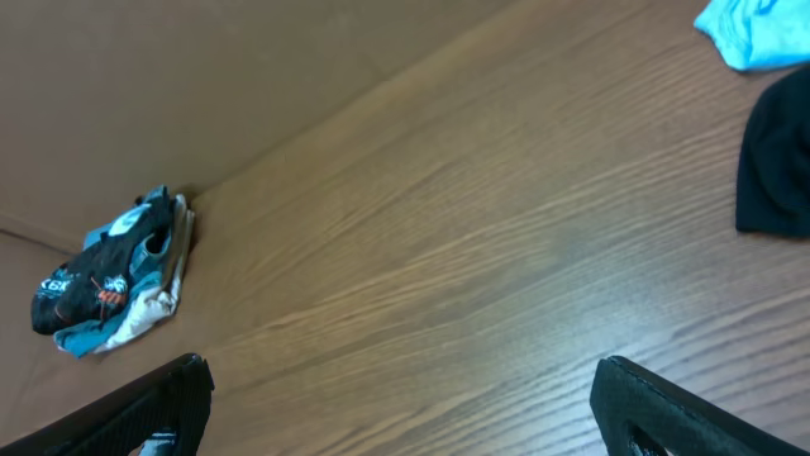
Question: is the gripper right of the cloth at (775, 153)
Return a boolean.
Answer: False

Question: Determine the axial distance between the fingertips and the cloth at (775, 153). Use centimetres. Digits only.
Answer: 24.9

